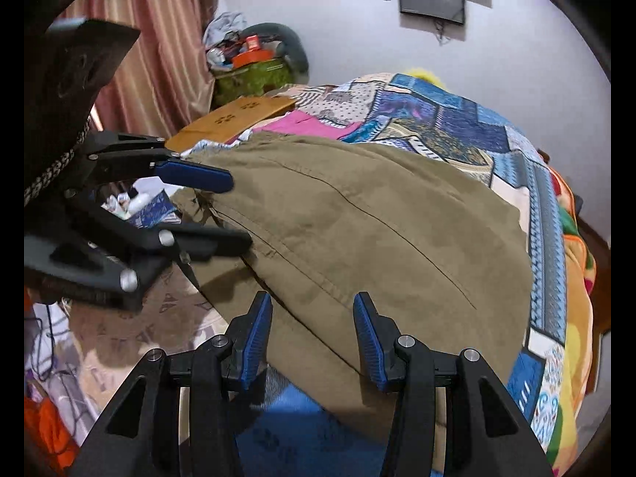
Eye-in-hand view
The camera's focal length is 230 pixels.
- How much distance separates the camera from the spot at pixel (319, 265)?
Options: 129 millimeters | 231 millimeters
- 129 millimeters
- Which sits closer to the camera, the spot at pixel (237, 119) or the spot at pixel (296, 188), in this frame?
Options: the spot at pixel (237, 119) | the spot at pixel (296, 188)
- the spot at pixel (296, 188)
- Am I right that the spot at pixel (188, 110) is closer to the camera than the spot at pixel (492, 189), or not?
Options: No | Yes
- No
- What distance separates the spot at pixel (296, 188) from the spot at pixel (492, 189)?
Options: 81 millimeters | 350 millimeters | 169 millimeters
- 350 millimeters
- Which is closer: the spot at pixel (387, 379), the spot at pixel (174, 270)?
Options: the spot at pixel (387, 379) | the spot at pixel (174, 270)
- the spot at pixel (387, 379)
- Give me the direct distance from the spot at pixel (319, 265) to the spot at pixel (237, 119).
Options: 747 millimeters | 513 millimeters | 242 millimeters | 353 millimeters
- 747 millimeters
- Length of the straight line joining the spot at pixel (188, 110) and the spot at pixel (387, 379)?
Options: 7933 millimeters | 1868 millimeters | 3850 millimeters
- 1868 millimeters
